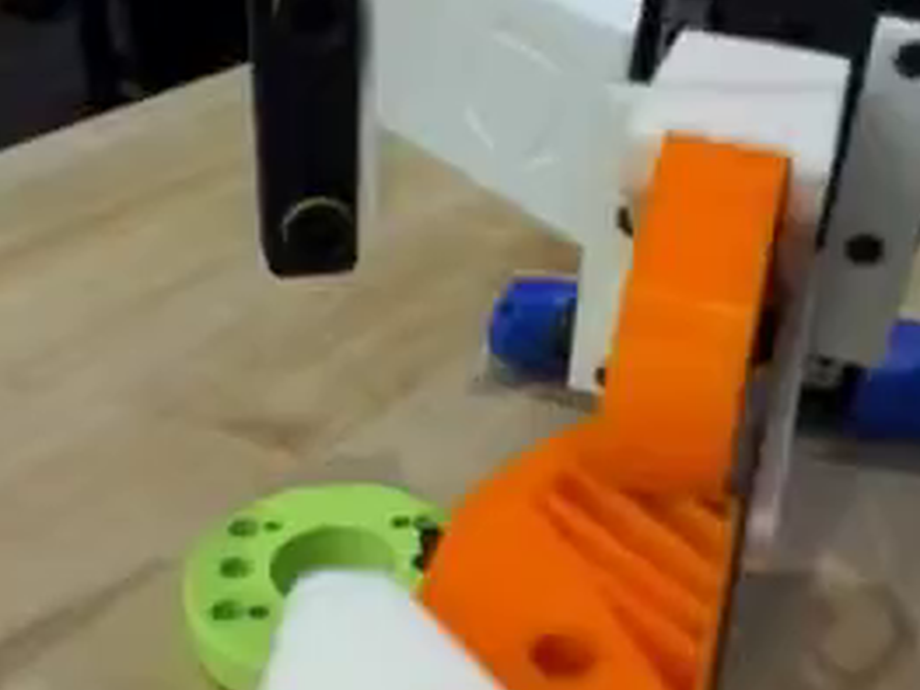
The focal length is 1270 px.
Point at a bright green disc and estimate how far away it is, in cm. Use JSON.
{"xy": [341, 523], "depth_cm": 40.6}
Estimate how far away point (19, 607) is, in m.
0.393
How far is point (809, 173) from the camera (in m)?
0.189
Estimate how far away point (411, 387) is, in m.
0.510
